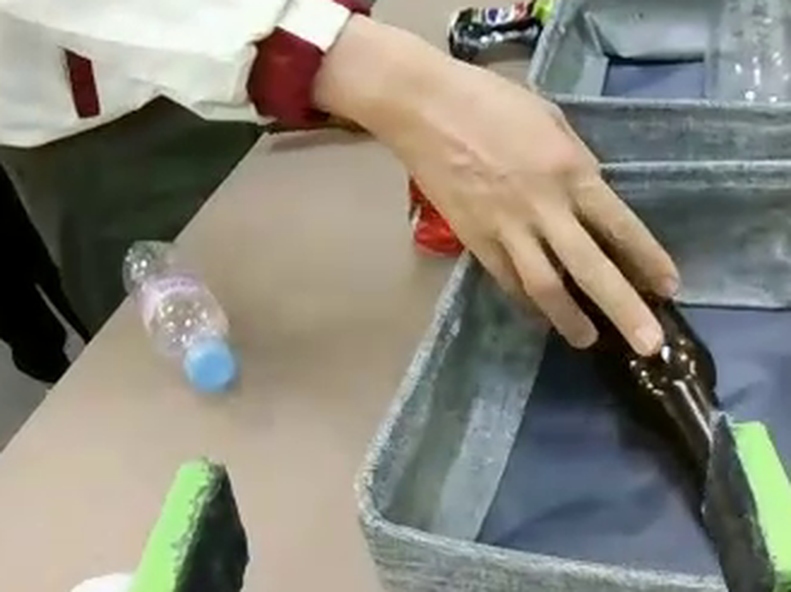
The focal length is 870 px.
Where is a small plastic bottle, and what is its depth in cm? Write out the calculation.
Position in the image: (183, 316)
Edge pixels: (147, 333), (214, 299)
Apparent span = √((214 - 147)² + (333 - 299)²) = 75 px
Actual span ≈ 5.2 cm
Distance = focal length × actual span / apparent span = 870 × 5.2 / 75 = 60.3 cm
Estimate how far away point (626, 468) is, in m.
0.42
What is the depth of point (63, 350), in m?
1.76
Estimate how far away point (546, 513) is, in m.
0.42
